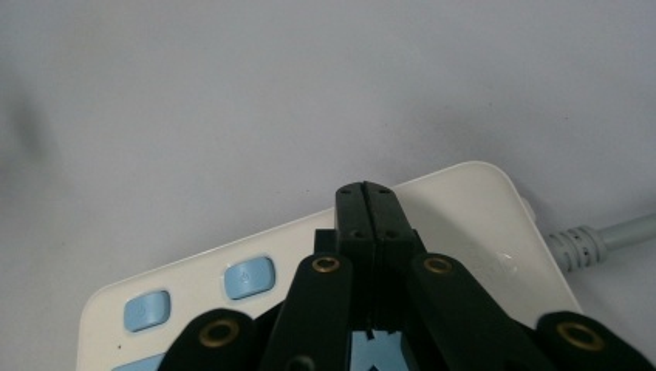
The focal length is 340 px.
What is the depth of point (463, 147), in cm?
13.8
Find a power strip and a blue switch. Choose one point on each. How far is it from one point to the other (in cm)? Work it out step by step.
Power strip: at (468, 214), depth ≈ 10.1 cm
Blue switch: at (251, 274), depth ≈ 11.5 cm
Gap across the image ≈ 7.2 cm
Depth gap = 11.5 - 10.1 = 1.4 cm
Total distance = √(gap across the image² + depth gap²) = √(7.2² + 1.4²) = 7.3 cm
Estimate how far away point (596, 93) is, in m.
0.13
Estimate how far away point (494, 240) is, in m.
0.10
